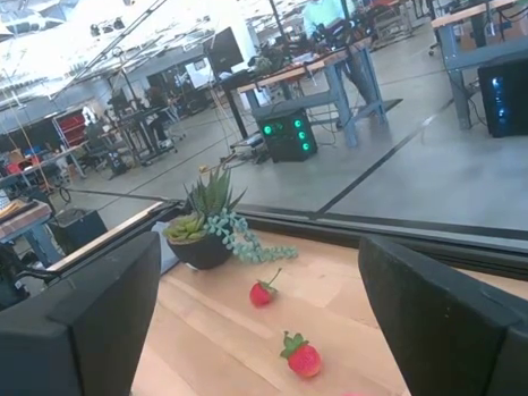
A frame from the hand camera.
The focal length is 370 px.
> To find the red strawberry located at x=303, y=357 in the image after spotting the green succulent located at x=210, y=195, should I look right or left? Return JSON.
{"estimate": "right"}
> Would a student be correct in claiming the camera is closer to the red strawberry located at x=303, y=357 than to the green succulent? Return JSON.
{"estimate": "yes"}
> To make more packing room between the gripper and the red strawberry located at x=303, y=357, which direction should the red strawberry located at x=303, y=357 be pushed, as seen from the camera, left or right? Return JSON.
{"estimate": "right"}
